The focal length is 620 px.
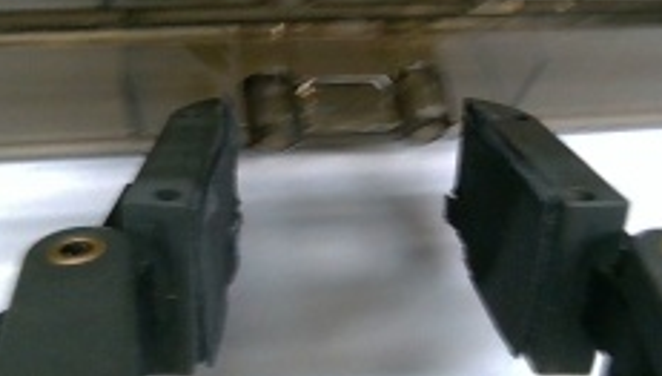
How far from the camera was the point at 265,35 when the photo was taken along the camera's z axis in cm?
9.2

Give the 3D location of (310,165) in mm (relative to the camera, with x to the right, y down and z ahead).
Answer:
(-4, -5, 119)

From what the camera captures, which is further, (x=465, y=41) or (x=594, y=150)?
(x=594, y=150)

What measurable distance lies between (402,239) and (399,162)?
1.6 centimetres

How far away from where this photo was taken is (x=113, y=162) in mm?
114

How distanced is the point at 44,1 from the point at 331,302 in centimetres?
6.5

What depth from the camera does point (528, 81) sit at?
11.3 cm

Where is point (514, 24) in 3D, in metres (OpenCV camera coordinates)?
(0.029, -0.026, 0.098)

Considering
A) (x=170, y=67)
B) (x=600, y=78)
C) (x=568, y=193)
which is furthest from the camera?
(x=600, y=78)

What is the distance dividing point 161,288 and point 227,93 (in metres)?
0.034

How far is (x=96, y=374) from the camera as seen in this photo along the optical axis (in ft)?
0.179

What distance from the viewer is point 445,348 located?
0.108 metres

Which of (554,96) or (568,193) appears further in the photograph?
(554,96)

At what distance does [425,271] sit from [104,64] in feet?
0.212

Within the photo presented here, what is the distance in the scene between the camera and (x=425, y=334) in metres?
0.108

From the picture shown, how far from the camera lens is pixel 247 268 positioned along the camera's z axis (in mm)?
109

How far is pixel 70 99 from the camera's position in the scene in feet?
0.325

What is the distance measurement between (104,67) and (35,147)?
26 millimetres

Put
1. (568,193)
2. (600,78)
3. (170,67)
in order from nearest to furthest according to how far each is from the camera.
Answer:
1. (568,193)
2. (170,67)
3. (600,78)

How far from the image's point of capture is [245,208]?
11.3cm

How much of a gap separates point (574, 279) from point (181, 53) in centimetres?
6.3

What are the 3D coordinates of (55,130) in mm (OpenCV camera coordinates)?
(-48, -10, 106)

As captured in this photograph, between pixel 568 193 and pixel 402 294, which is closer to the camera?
pixel 568 193
